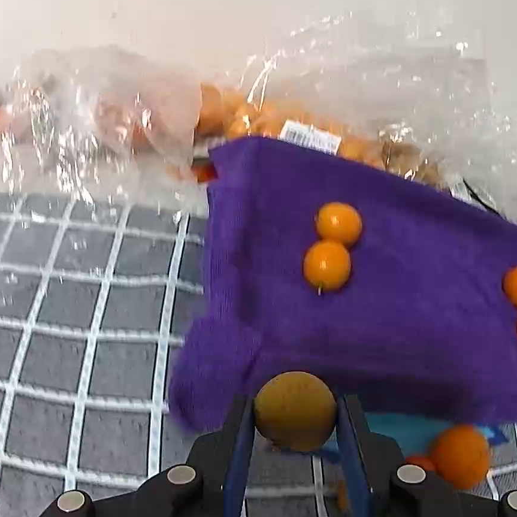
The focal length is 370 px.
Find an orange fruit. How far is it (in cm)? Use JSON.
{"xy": [461, 450], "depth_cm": 18.6}
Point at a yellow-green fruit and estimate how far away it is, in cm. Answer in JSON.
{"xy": [295, 410], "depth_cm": 11.1}
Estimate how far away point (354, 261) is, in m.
0.278
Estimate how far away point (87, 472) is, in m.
0.144
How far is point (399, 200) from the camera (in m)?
0.327
